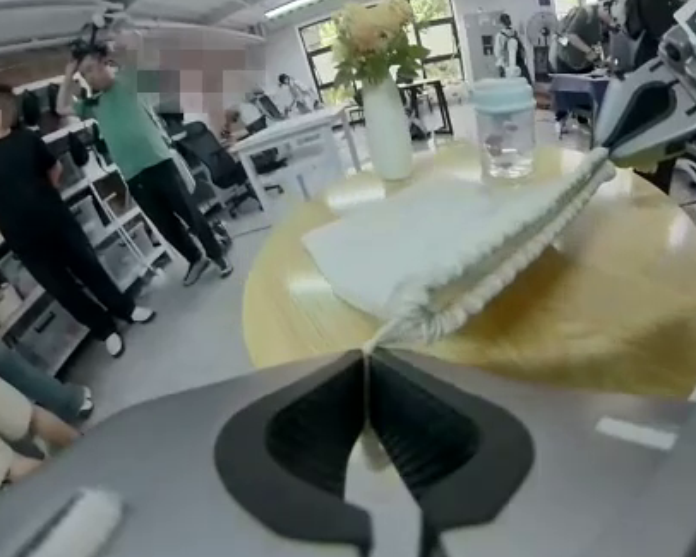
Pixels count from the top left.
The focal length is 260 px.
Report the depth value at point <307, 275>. 0.317 meters
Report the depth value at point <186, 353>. 1.423 meters
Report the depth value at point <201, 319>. 1.616 meters
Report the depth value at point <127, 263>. 1.973 meters
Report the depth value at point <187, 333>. 1.552 meters
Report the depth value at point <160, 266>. 2.340 meters
